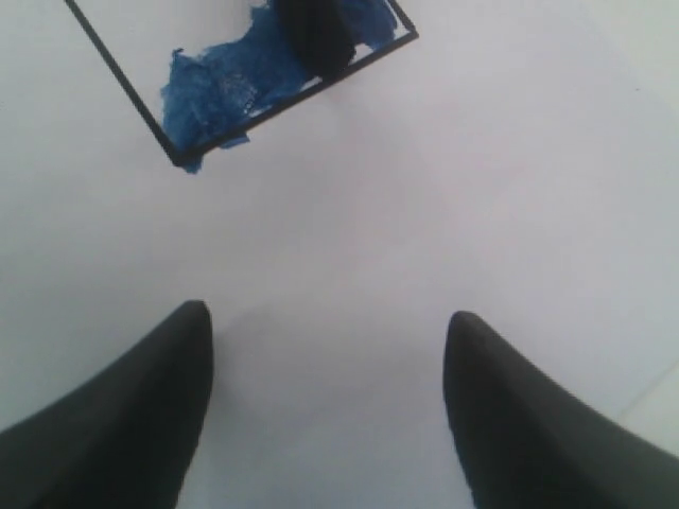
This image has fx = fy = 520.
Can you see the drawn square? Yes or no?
yes
